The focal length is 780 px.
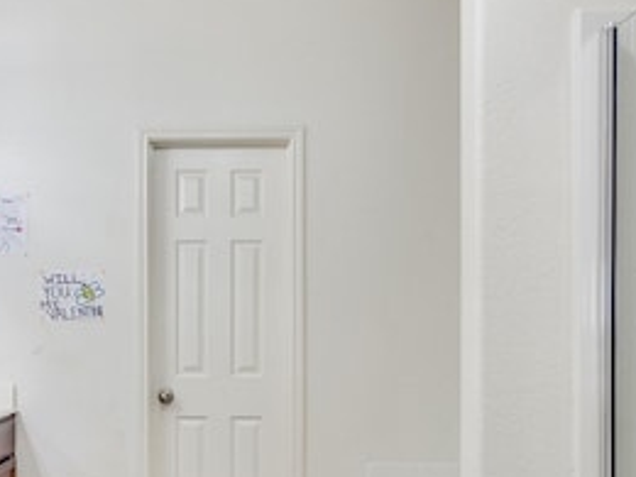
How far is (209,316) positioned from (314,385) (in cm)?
54

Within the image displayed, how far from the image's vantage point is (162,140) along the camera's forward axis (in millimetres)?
3354

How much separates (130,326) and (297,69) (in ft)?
4.23

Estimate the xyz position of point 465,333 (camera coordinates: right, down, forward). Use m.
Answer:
(0.33, 0.22, 1.85)

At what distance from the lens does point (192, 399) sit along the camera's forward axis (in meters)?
3.32

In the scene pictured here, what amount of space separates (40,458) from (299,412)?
1.12m

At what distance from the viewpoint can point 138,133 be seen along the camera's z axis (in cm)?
333

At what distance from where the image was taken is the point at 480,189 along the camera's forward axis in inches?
71.4

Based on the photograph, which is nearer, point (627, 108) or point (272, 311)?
point (627, 108)

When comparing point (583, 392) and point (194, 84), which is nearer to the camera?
point (583, 392)

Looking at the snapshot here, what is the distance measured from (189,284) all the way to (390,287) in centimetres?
85

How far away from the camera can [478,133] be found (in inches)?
72.2

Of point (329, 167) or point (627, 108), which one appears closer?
point (627, 108)

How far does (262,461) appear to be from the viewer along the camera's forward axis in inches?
131

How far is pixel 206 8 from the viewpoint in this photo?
11.3ft

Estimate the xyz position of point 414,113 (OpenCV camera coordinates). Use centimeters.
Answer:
(38, -50, 352)

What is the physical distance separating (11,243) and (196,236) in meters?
0.80

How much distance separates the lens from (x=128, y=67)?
337 cm

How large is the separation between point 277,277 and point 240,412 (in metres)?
0.61

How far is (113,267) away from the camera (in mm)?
3245

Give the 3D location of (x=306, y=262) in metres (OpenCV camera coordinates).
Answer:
(-0.06, 0.11, 3.36)
